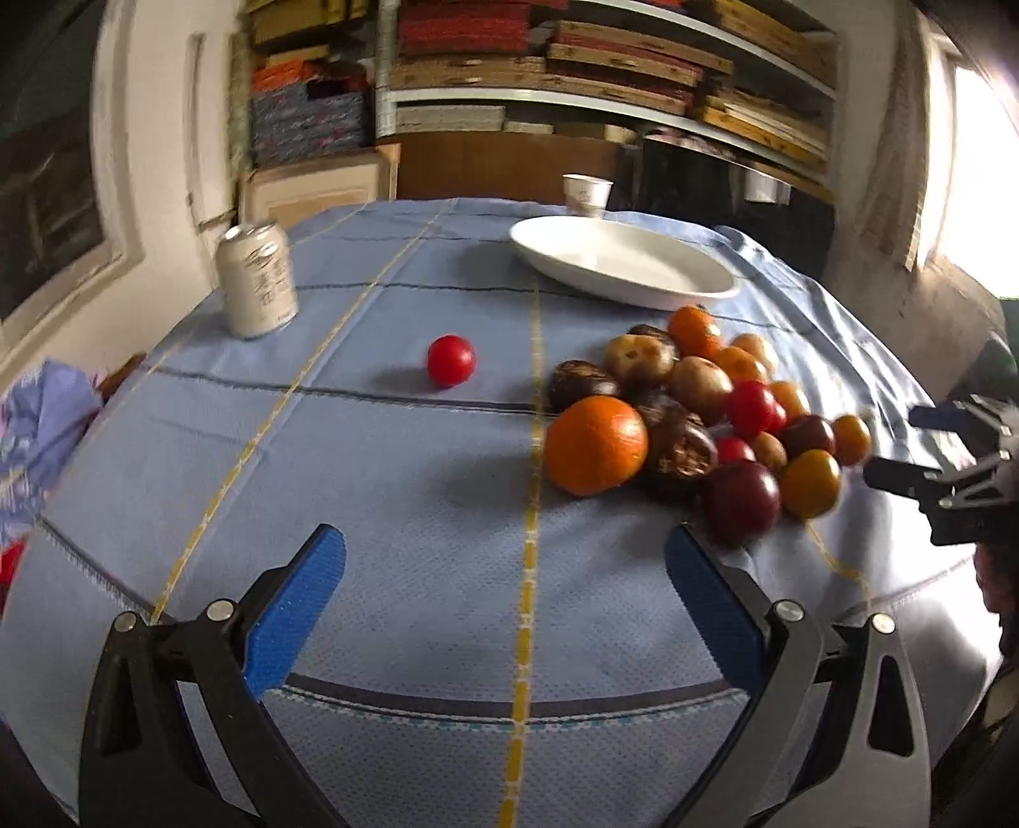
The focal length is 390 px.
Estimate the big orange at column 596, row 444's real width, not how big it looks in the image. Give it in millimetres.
~47 mm
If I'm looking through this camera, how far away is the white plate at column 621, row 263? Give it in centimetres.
~43.2 cm
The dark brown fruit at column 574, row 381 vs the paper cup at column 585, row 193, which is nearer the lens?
the dark brown fruit
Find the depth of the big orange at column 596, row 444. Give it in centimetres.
~15.5 cm
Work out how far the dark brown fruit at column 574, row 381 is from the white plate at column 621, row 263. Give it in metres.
~0.290 m
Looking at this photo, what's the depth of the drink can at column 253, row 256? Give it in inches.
~9.2 in
